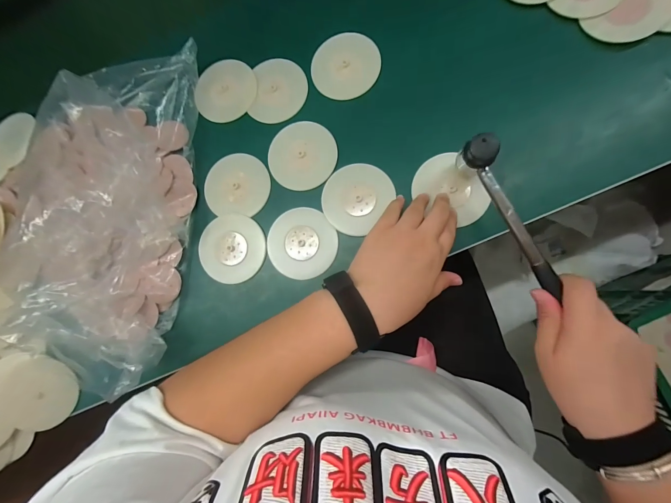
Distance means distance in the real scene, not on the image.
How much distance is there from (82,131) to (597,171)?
58.7 cm

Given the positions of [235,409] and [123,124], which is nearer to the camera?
[235,409]

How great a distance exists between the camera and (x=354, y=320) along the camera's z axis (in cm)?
25.8

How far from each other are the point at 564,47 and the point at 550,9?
4.7cm

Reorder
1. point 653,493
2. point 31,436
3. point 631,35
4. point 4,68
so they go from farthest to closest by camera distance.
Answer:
point 4,68
point 31,436
point 631,35
point 653,493

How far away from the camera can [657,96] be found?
32.8 centimetres

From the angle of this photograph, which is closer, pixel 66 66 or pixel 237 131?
pixel 237 131

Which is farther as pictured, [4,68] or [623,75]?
[4,68]

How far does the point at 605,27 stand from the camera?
0.341 meters

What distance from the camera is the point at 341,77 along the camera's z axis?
377 millimetres

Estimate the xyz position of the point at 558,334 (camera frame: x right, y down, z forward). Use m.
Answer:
(0.202, 0.075, 0.272)

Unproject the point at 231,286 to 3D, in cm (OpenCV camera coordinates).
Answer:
(-13.0, 4.4, 37.4)

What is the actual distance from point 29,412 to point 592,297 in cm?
63.7

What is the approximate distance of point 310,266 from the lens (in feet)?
1.180

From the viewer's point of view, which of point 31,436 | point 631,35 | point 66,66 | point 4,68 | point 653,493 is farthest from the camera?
point 66,66

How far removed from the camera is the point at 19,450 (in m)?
0.381

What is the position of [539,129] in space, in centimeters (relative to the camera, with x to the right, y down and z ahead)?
(25.1, -15.0, 37.0)

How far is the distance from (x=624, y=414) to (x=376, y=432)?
0.648 ft

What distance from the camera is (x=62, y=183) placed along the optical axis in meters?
0.380

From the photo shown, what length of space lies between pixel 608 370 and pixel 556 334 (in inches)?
1.65

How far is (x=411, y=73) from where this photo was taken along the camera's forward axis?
411mm

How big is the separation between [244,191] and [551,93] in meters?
0.394

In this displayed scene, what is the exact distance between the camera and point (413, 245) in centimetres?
27.6
